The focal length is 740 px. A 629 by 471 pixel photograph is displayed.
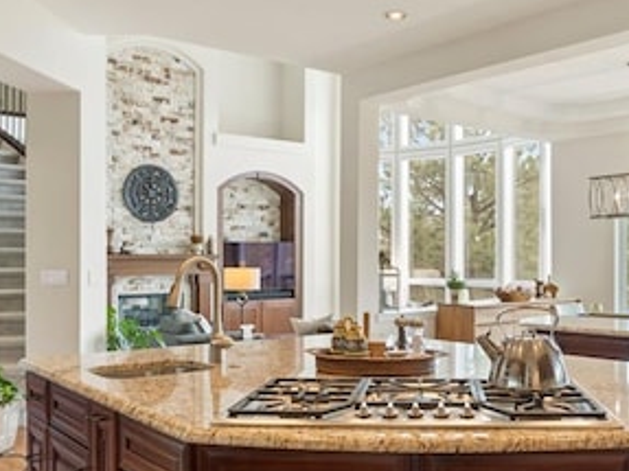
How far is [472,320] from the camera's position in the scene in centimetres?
700

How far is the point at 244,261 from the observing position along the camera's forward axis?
11.0 metres

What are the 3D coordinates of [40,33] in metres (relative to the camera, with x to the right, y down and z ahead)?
(-1.79, -1.33, 5.24)

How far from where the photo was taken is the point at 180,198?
10.5 m

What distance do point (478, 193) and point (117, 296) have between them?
5.04 meters

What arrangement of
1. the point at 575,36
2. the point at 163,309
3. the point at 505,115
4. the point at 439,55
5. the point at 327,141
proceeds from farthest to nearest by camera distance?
the point at 327,141
the point at 163,309
the point at 505,115
the point at 439,55
the point at 575,36

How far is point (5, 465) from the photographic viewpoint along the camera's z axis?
4858 mm

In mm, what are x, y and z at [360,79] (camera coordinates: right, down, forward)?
(414, -1321, 6360)

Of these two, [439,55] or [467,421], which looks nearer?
[467,421]

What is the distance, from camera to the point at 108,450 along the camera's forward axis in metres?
2.17

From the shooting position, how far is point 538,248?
9.28m

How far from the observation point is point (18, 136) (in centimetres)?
940

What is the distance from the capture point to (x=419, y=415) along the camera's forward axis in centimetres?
174

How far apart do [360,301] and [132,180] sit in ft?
16.2

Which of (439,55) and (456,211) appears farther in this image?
(456,211)

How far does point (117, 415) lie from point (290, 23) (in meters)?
3.62

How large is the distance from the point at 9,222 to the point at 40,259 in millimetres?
2004

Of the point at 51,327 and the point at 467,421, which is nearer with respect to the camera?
the point at 467,421

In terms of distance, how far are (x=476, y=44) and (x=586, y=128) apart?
3.68 meters

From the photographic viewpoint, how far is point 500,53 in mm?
5022

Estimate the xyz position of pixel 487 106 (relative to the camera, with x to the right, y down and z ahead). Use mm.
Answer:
(1867, -1378, 7787)

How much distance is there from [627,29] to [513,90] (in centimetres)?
342

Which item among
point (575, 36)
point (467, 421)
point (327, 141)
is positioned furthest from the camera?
point (327, 141)
